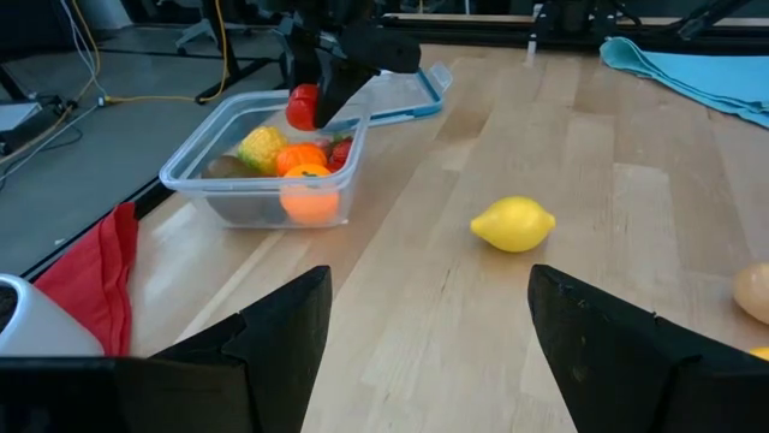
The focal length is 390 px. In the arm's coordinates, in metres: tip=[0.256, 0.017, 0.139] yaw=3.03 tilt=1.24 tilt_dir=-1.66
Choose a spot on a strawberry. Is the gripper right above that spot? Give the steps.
Strawberry: at (302, 107)
Going straight down, the gripper lands: below the picture
Error right in the picture ≈ -0.097 m
Error up in the picture ≈ 0.284 m
Picture right, in the arm's axes = (cos(yaw), sin(yaw)) = (cos(3.03), sin(3.03)) = (-0.994, 0.111)
Picture up, in the arm's axes = (-sin(yaw), cos(yaw)) = (-0.111, -0.994)
Move = error right × picture right + error up × picture up = -0.097 × (-0.994, 0.111) + 0.284 × (-0.111, -0.994) = (0.065, -0.293) m
New position = tip + move = (0.256, 0.017) + (0.065, -0.293) = (0.321, -0.276) m
Distance to move = √(0.065² + (-0.293)²) = 0.300 m
Lined up (within 0.02 m)? 0.300 ≥ 0.02, so no
